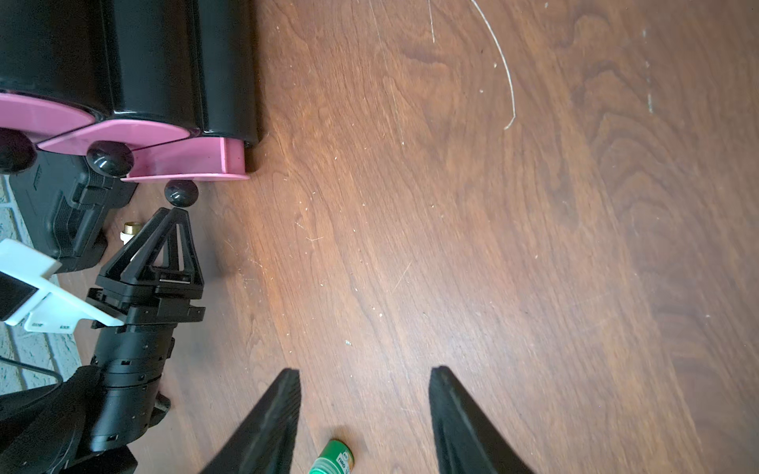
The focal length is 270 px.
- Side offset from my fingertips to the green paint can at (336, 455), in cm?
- Left 3.3 cm.
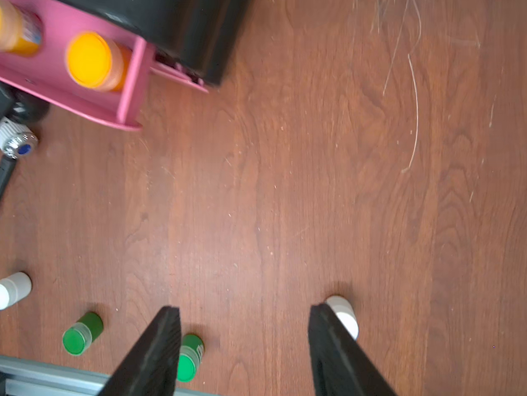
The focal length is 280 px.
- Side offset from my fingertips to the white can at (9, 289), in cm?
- Left 31.3 cm.
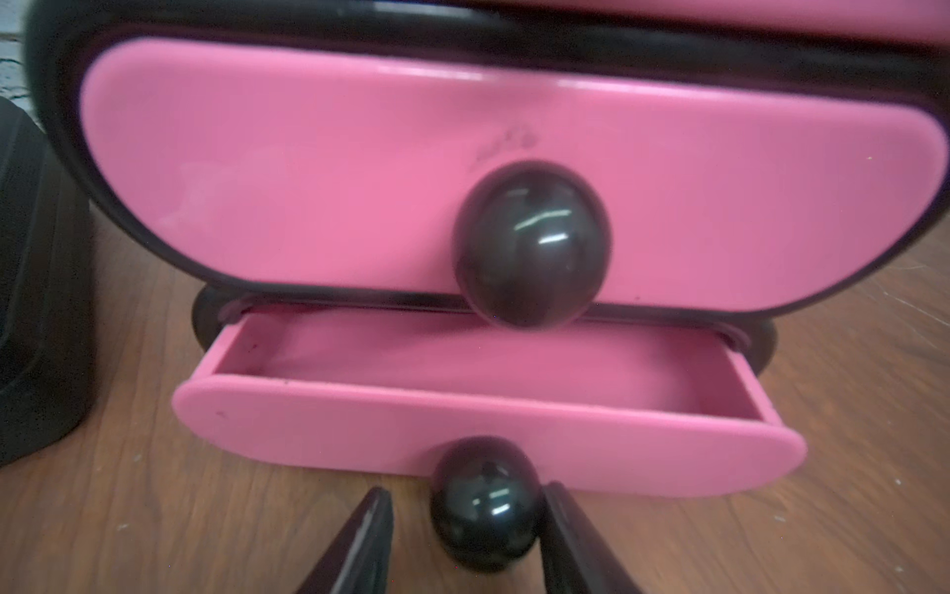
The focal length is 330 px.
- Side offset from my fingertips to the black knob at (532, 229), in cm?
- Right 1.2 cm.
